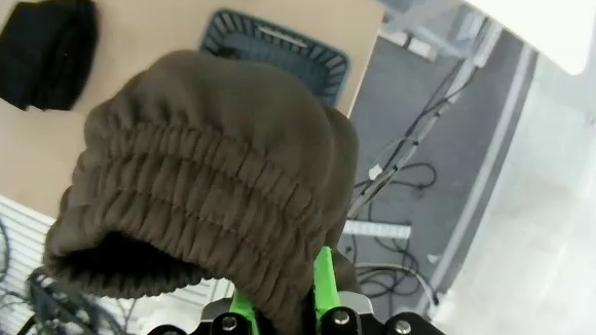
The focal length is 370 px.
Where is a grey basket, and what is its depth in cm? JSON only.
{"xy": [236, 35], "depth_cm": 55.5}
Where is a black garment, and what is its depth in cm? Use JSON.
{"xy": [40, 64], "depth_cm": 50.3}
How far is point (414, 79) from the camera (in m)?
1.588
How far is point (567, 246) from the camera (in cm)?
109.6
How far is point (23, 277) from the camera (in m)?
0.822
